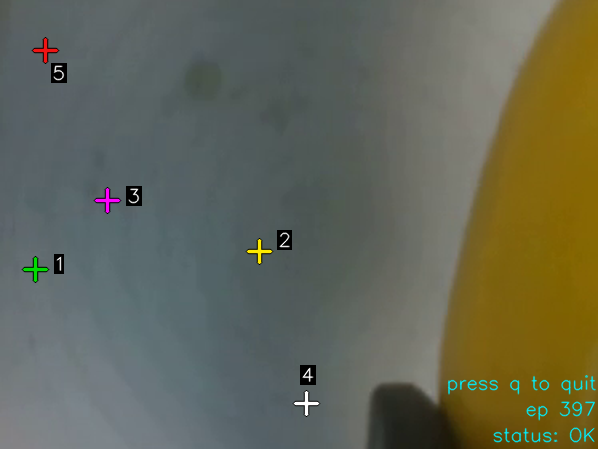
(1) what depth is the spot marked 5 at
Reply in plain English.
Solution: From the look of it, the spot marked 5 is 17.3 centimeters from the camera.
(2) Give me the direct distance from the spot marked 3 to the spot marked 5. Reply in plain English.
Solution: The vector from the spot marked 3 to the spot marked 5 has a length of 2.9 centimeters.
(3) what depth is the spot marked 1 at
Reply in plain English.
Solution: The spot marked 1 lies at roughly 17.6 centimeters from the camera.
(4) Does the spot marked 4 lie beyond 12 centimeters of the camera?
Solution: Yes
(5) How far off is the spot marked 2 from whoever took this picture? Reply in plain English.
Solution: The camera sees the spot marked 2 at a depth of 18.0 centimeters.
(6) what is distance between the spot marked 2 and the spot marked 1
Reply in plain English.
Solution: A straight line from the spot marked 2 to the spot marked 1 would be 4.2 centimeters long.
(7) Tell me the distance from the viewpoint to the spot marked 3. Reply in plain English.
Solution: The spot marked 3 sits 17.6 centimeters from the camera.
